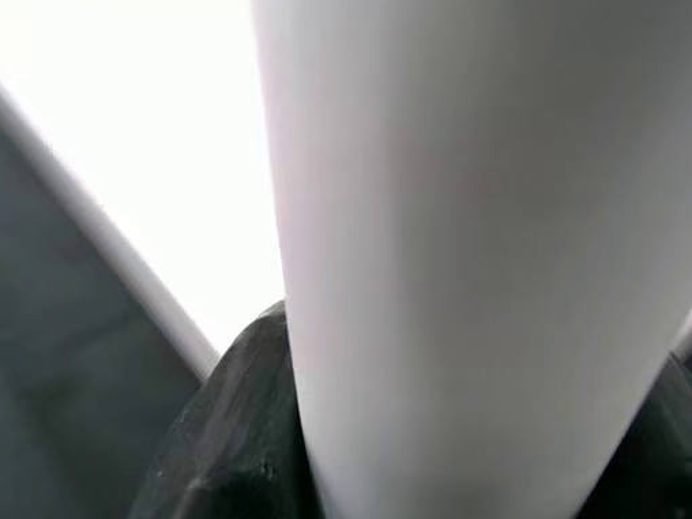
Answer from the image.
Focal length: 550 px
In this picture, how far from the camera is the white tube at (489, 203)?
A) 4.4 centimeters
B) 8.4 centimeters
Answer: A
distance the white tube at (489, 203) and point (330, 85)
A) 2.7 centimeters
B) 7.7 centimeters
C) 4.5 centimeters
D) 1.6 centimeters
Answer: D
Tell me which of point (229, 368) and point (501, 179) is more distant from the lens.
A) point (229, 368)
B) point (501, 179)
Answer: A
What is the depth value of point (397, 414)?
A) 5.2 centimeters
B) 1.3 centimeters
C) 10.3 centimeters
D) 2.6 centimeters
Answer: A
Point (579, 482) is how far from point (501, 179)?
A) 1.8 centimeters
B) 2.5 centimeters
C) 5.0 centimeters
D) 3.6 centimeters
Answer: D
What's the camera depth reading for point (293, 384)?
A) 9.8 centimeters
B) 15.3 centimeters
C) 4.0 centimeters
D) 6.3 centimeters
Answer: D
the depth at point (330, 85)?
A) 2.1 centimeters
B) 4.5 centimeters
C) 9.3 centimeters
D) 1.0 centimeters
Answer: B
I'd like to know the distance between point (229, 368) and point (397, 414). Give it in centimeters.
Answer: 2.4 centimeters
